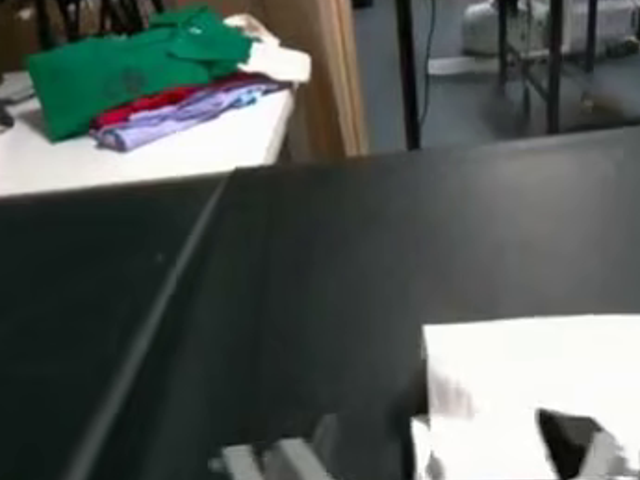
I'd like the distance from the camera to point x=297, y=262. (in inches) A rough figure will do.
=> 19 in or so.
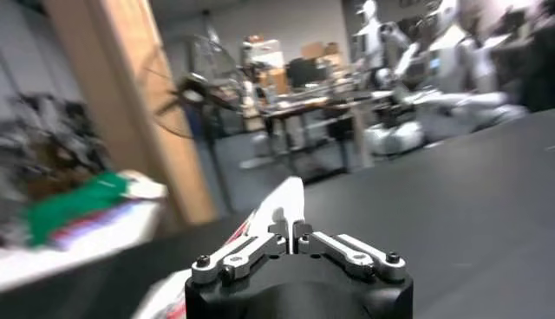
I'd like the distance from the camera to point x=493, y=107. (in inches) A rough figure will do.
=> 63 in or so.
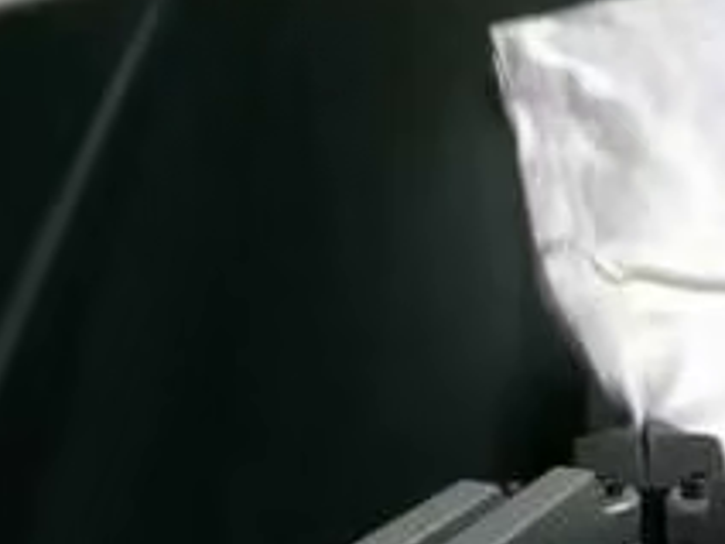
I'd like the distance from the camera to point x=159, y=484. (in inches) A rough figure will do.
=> 13 in or so.
